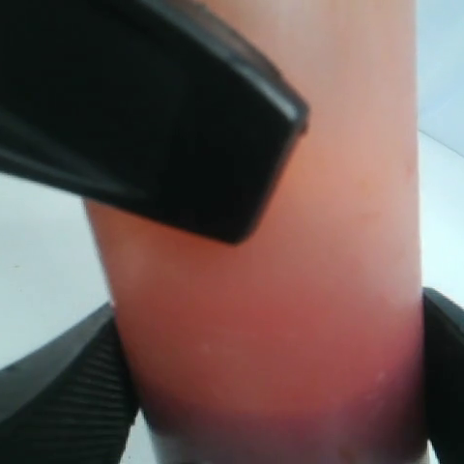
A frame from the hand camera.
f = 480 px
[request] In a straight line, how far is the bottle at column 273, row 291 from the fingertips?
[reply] Estimated at 4.7 cm.
